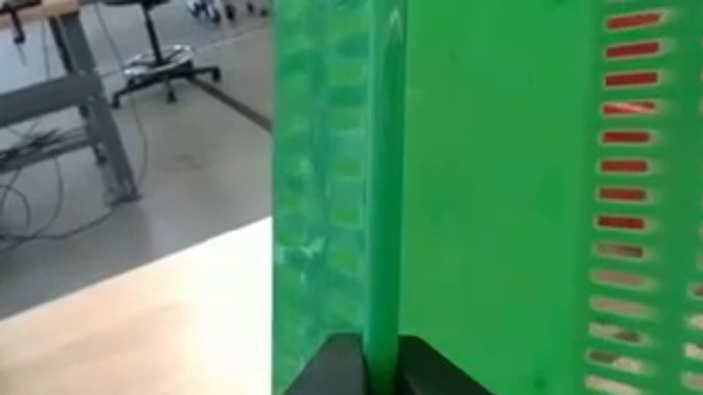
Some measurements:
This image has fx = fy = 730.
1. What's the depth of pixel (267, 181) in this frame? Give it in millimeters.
2920 millimeters
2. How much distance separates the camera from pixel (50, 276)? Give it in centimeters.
248.8 centimeters
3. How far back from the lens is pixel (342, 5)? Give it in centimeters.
11.5 centimeters
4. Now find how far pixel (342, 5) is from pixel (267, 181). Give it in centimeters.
282.6 centimeters
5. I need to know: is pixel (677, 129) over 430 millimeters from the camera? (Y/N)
N
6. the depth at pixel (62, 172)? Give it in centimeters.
318.8 centimeters
